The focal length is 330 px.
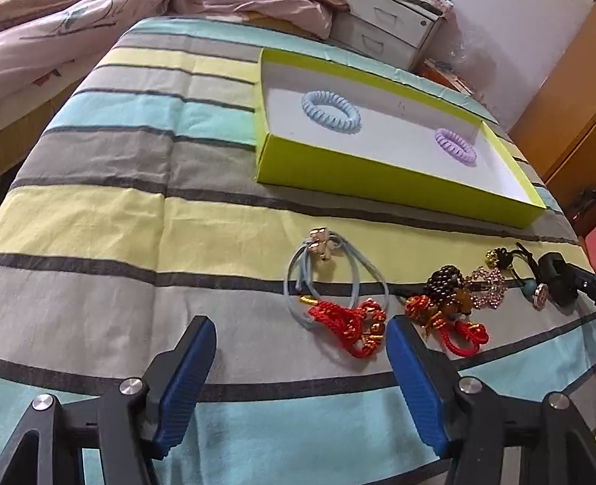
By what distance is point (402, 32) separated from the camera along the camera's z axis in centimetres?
106.8

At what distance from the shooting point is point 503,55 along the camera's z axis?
4.044 feet

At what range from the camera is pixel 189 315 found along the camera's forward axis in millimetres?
133

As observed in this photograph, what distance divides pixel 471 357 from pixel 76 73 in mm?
710

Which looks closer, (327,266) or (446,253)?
(327,266)

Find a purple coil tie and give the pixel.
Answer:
(455, 139)

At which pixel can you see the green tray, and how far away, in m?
(392, 182), 0.204 m

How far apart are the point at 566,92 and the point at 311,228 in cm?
141.8

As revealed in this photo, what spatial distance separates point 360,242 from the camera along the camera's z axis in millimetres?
193

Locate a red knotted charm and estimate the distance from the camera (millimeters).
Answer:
(349,323), 140 millimeters

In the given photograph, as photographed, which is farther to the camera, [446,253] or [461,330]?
[446,253]

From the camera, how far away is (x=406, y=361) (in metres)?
0.095

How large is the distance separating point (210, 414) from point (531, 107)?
1.850 metres

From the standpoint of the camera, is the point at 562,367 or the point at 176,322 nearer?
the point at 176,322

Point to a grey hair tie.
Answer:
(334,273)

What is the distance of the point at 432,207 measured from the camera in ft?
0.757

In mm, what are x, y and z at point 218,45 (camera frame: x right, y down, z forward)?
(-90, -219, 308)

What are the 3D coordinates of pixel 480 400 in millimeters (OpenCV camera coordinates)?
(46, 41, 66)

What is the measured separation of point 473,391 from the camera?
0.070 metres

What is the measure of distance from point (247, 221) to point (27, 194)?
5.09 inches

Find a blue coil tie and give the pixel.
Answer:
[331,113]

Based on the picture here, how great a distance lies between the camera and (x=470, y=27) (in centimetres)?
122.7
